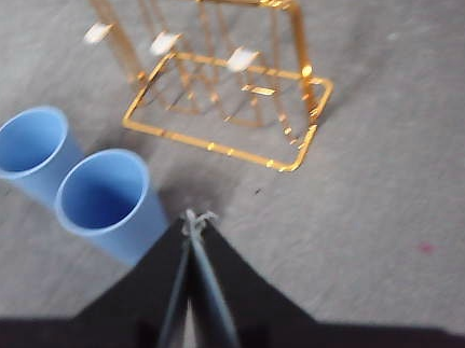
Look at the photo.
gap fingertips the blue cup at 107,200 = 14.3 inches.
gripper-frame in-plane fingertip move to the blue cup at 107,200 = 3.4 inches left / 6.3 inches down.
